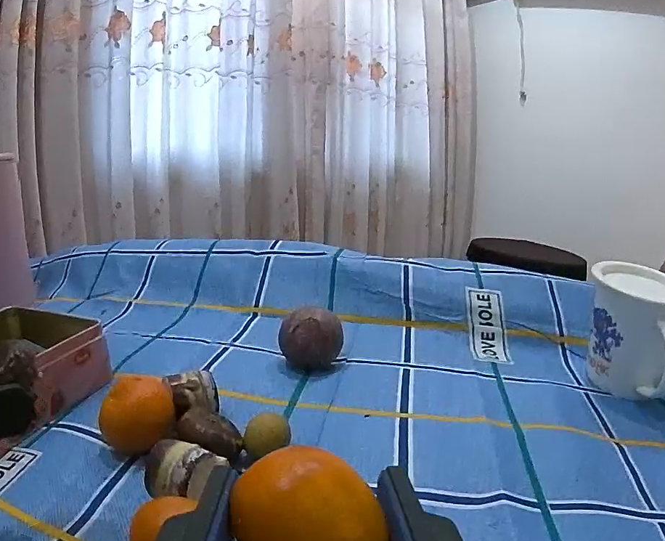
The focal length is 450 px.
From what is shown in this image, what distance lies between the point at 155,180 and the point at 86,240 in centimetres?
28.8

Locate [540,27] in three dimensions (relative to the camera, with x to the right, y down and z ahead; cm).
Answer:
(119.7, -147.8, 211.8)

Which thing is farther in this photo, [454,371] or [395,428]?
[454,371]

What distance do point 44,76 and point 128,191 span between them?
0.431m

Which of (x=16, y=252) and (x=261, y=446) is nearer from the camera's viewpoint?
(x=261, y=446)

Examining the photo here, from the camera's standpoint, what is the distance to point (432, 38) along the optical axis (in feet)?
6.838

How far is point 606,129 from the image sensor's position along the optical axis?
201.8 centimetres

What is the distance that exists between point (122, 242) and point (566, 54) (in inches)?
98.97

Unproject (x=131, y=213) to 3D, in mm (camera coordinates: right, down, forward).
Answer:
(-563, -181, 1174)

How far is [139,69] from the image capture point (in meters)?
1.138

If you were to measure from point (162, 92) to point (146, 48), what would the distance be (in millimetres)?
156

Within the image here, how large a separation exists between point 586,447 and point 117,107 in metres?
1.283

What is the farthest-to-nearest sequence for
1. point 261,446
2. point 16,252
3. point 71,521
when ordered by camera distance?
point 16,252 > point 261,446 > point 71,521

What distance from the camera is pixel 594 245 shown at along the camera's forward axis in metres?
2.165

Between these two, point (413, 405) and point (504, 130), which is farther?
point (504, 130)

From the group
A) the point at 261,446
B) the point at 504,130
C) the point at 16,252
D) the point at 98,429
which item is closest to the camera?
the point at 261,446

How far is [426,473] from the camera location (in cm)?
21.6

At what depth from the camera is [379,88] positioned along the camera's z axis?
6.208ft

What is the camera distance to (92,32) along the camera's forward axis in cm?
102.3

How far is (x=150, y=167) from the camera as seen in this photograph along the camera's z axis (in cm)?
124.0

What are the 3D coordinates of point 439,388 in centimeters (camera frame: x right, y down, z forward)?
(8.0, 8.5, 31.6)

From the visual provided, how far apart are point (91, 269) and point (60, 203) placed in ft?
2.204

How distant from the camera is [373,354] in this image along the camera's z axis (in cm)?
37.2
